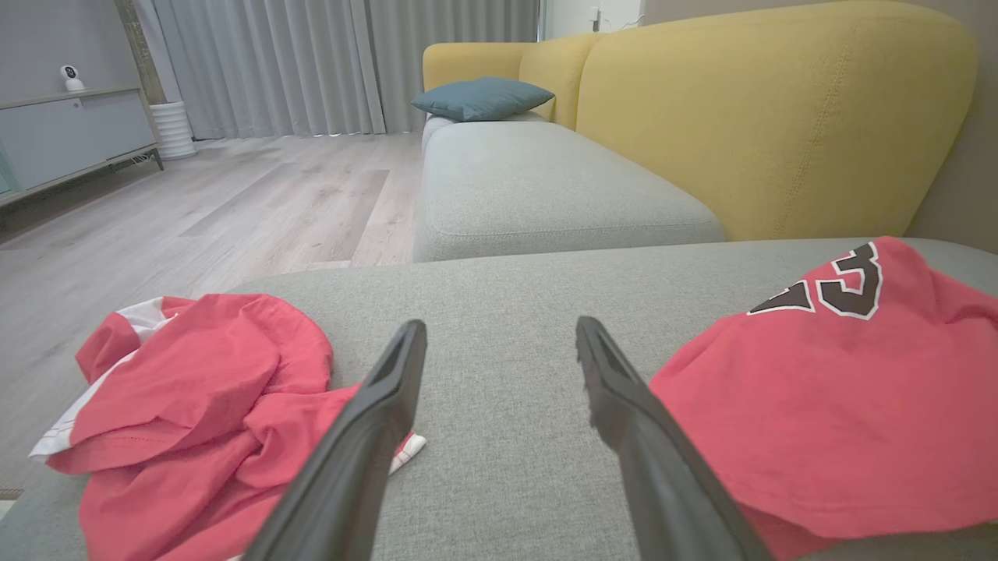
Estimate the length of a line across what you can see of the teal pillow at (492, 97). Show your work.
Physical span ≈ 65.2 cm
Opposite edges: (412, 100), (553, 96)
Apparent span = √((553 - 412)² + (100 - 96)²) = 141 px
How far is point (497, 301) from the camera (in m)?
0.363
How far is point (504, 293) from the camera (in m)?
0.377
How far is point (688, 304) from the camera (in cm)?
34.8
